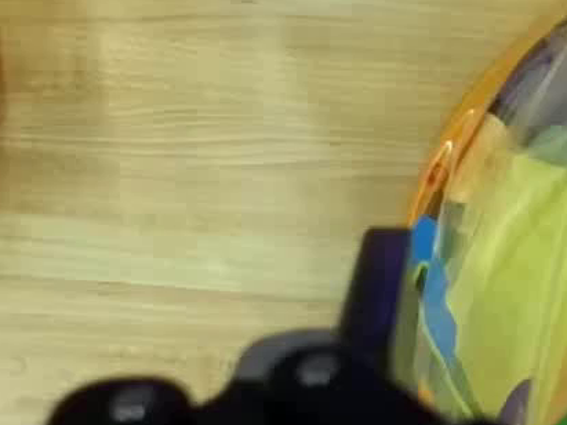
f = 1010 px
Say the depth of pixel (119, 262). Pixel (119, 262) sits about 444 mm away.
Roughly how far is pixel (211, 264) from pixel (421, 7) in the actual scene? Approximately 138 mm.
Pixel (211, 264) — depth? 441 mm or so.
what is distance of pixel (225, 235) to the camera Maybe 439 mm.
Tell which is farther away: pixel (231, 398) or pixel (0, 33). It's pixel (0, 33).
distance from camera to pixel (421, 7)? Looks like 411 mm.
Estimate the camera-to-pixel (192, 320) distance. Somewhere near 446 mm.
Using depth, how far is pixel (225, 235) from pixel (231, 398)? My estimate is 317 mm.
